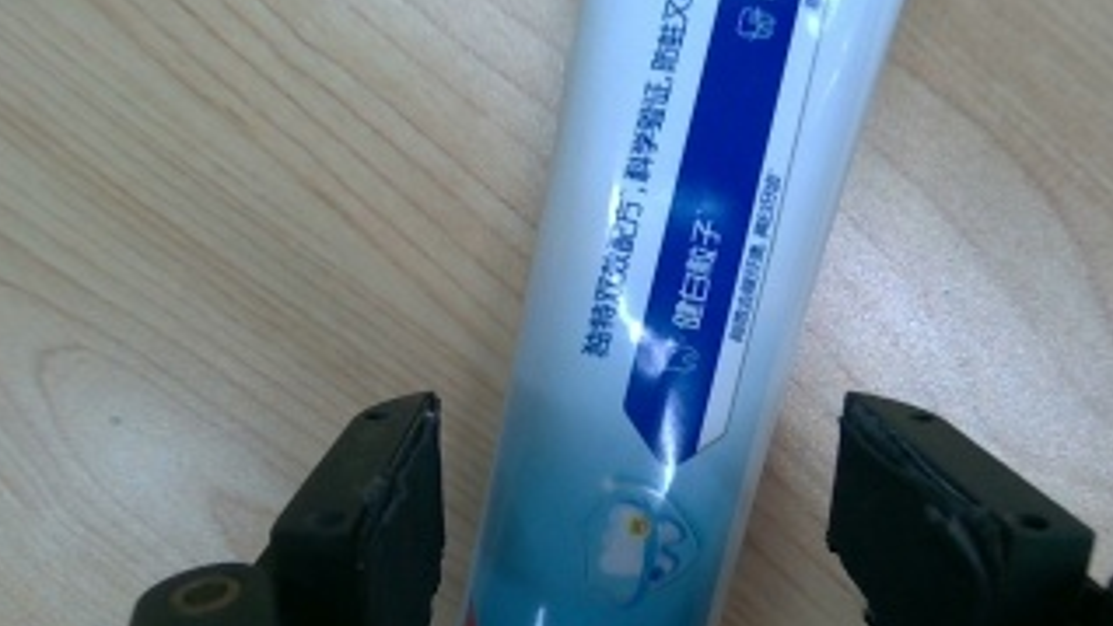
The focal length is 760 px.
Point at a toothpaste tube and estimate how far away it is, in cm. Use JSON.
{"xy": [719, 75], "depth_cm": 10.3}
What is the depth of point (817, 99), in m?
0.104
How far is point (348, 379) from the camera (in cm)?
13.7
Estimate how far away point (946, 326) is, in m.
0.128
